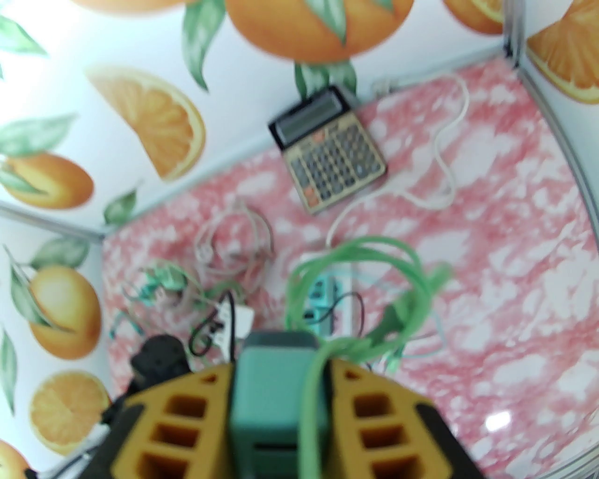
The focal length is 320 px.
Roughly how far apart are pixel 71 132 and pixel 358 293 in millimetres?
569

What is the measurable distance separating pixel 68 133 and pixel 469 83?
71.4 cm

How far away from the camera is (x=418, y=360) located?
0.367 metres

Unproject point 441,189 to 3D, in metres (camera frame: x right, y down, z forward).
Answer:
(0.232, -0.055, 0.403)

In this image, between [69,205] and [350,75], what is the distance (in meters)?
0.738

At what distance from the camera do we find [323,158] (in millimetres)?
489

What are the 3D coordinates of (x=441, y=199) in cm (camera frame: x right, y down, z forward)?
(22.9, -4.0, 40.2)

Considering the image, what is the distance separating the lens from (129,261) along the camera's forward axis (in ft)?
2.424

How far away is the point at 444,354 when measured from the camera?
0.350 m

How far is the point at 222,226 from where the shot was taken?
595 mm

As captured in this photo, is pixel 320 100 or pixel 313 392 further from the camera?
pixel 320 100

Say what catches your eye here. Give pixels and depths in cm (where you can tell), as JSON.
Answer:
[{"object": "calculator", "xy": [330, 155], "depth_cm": 48.5}, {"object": "teal plug", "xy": [273, 402], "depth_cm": 6.7}, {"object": "green cable", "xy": [416, 281]}]

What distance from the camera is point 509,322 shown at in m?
0.311

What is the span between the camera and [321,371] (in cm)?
7.9

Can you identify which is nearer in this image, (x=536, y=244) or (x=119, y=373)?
(x=536, y=244)

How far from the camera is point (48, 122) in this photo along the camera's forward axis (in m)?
0.414

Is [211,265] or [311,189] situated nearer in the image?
[311,189]

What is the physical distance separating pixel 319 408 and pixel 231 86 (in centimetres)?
49.0
